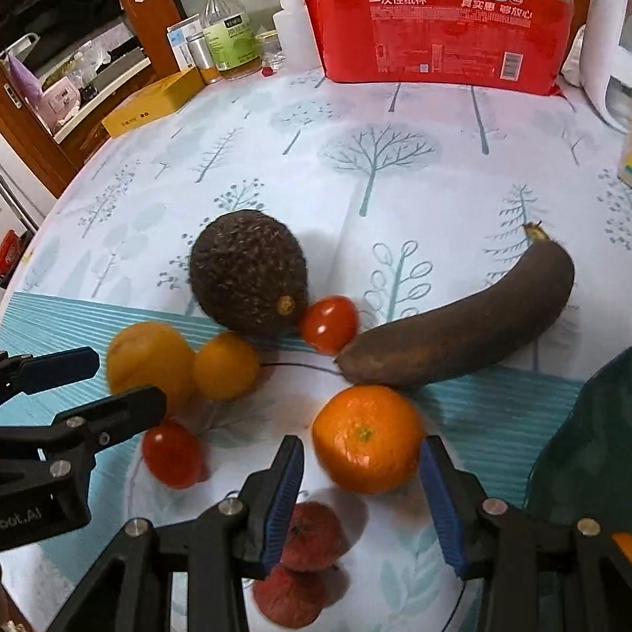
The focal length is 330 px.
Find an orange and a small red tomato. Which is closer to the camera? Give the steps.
Orange: at (367, 433), depth ≈ 11.8 cm
Small red tomato: at (331, 321), depth ≈ 14.9 cm
Depths: 11.8 < 14.9
Answer: orange
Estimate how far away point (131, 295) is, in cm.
20.4
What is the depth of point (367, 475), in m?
0.12
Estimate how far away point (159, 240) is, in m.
0.22
